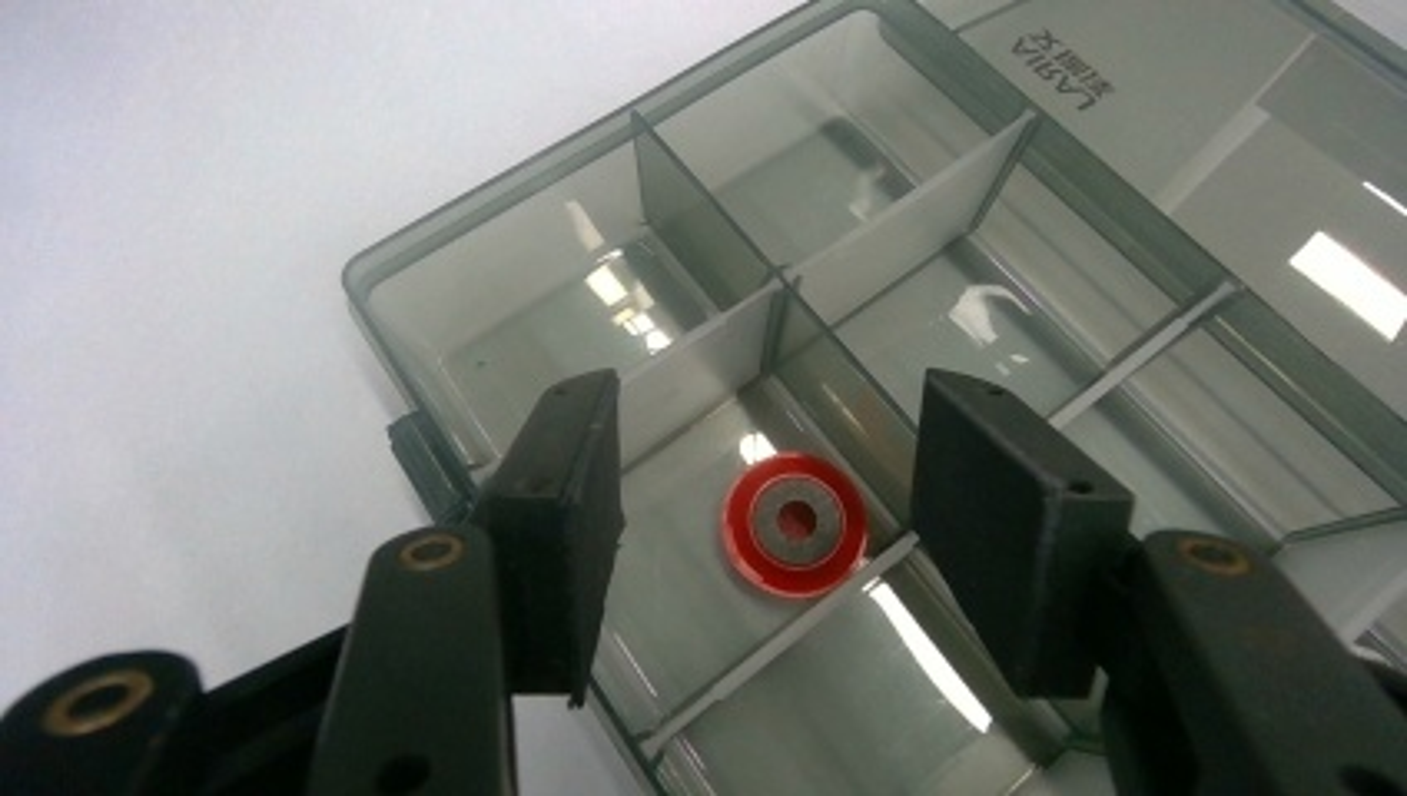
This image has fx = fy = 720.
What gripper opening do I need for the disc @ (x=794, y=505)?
2.8 cm
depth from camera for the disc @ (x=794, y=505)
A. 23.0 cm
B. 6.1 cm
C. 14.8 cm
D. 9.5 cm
C
